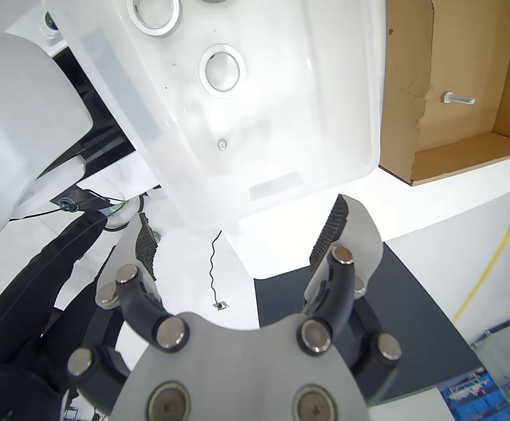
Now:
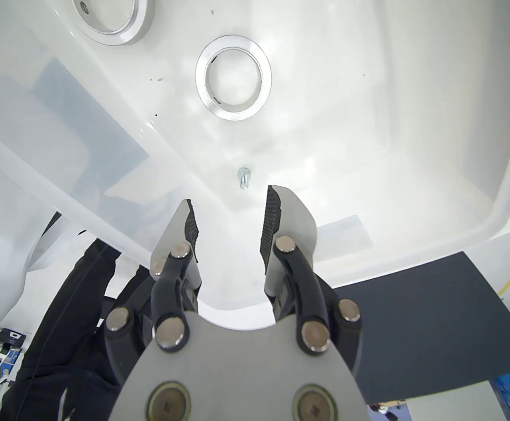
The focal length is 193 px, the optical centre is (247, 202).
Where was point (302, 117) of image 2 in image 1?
[264, 104]
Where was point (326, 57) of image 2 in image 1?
[280, 67]
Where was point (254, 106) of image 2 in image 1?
[233, 90]
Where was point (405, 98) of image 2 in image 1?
[329, 100]
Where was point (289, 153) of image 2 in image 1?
[255, 129]
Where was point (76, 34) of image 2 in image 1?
[124, 24]
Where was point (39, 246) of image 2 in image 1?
[33, 186]
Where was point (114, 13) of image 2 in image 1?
[154, 17]
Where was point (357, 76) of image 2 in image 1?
[298, 82]
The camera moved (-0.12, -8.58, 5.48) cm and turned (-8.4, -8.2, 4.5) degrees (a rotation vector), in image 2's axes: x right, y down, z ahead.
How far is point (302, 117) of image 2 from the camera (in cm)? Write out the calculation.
Same point in image 1: (264, 104)
Lens distortion: small
Corrected for the turn = (264, 104) rotated by (8.4, 8.2, -4.5) degrees = (285, 60)
Parallax in y = 60 − 117 = -57 px
Pixels from centre = 60 − 202 = -142 px
Depth = (focal length × move down − pixels from centre × move ahead) ÷ parallax = (193 × (-8.58) − (-142) × 5.48) ÷ (-57) = (-1655.94 − (-778.16)) ÷ (-57) = -877.78 ÷ (-57) = 15.4 cm
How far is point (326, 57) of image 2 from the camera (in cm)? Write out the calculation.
Same point in image 1: (280, 67)
Lens distortion: too large to triangulate
Estimated depth ≈ 12.3 cm
